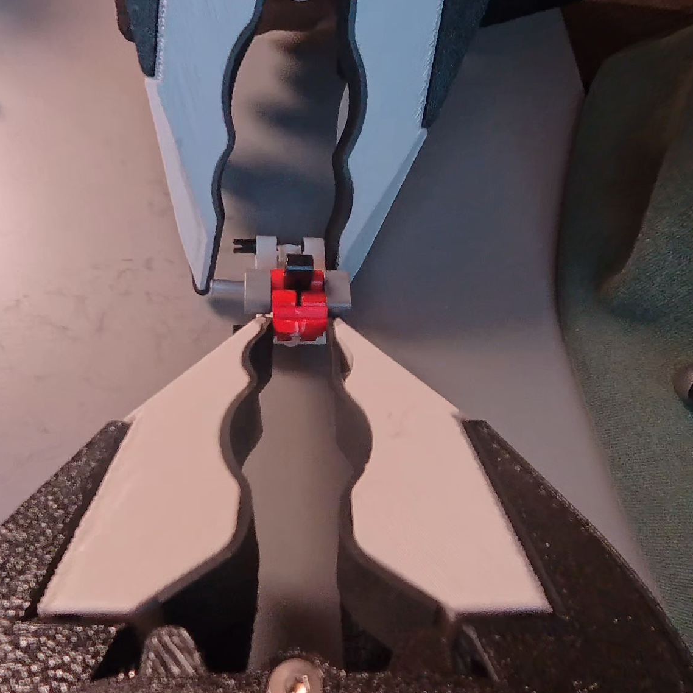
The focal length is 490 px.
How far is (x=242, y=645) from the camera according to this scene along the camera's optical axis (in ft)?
0.430

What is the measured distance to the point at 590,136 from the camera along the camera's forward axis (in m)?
0.236

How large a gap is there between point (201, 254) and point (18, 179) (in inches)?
3.34

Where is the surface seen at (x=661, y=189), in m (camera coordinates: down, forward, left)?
(-0.049, 0.169, -0.099)

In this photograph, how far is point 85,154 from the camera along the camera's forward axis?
0.621 ft

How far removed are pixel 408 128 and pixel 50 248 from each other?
129mm

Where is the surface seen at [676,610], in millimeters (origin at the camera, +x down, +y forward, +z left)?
(83, 156, -101)

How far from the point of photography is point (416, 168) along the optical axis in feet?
0.729

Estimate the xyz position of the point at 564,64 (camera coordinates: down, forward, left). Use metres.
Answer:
(-0.143, 0.272, -0.109)

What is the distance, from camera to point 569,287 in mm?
202

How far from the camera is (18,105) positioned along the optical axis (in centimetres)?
19.2

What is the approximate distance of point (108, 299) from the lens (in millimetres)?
167

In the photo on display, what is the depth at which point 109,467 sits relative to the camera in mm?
81

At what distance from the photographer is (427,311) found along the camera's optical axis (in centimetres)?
19.3
